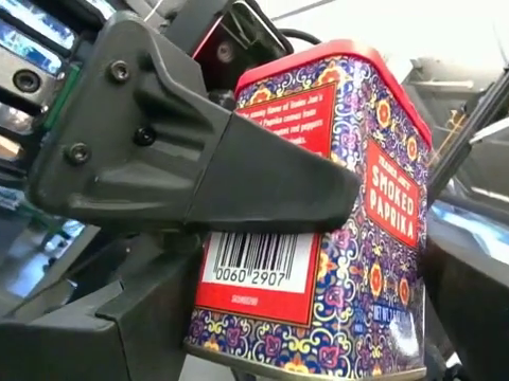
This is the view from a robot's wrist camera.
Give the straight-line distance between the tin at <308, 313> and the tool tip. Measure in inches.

1.6 inches

